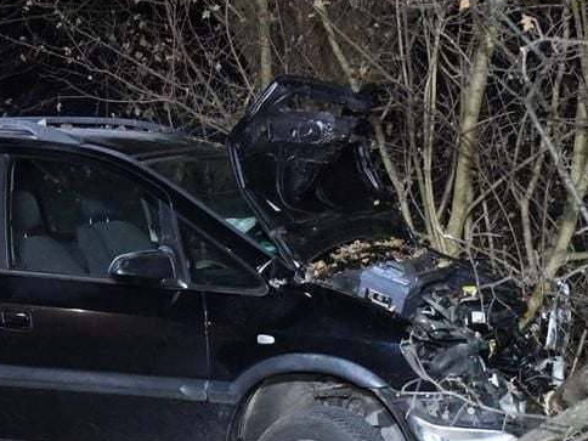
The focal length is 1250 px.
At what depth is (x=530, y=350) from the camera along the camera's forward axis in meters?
6.22

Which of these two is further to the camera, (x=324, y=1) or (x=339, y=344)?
(x=324, y=1)

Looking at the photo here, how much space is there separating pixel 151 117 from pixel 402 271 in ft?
12.1

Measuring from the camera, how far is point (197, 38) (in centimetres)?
898

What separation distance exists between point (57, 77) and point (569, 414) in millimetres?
6771

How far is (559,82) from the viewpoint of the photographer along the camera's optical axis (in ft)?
23.7

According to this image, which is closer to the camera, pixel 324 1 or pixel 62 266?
pixel 62 266

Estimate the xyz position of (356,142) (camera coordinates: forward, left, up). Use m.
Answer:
(6.75, -0.34, 0.42)

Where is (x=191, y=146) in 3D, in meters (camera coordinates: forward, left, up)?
(6.90, 0.56, 0.40)

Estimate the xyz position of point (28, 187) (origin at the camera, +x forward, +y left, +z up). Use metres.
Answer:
(6.48, 1.35, 0.17)

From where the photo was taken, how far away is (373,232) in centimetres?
660

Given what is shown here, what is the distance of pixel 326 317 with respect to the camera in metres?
5.74

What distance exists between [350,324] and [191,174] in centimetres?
136

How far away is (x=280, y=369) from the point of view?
5.79m

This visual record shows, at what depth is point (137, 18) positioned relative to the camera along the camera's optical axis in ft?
30.3

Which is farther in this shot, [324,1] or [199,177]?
[324,1]

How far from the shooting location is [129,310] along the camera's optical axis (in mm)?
6048

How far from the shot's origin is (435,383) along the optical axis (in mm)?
5246

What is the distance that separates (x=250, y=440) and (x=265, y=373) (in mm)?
396

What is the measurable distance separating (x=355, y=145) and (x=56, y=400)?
6.81 ft

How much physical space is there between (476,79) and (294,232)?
5.75 ft
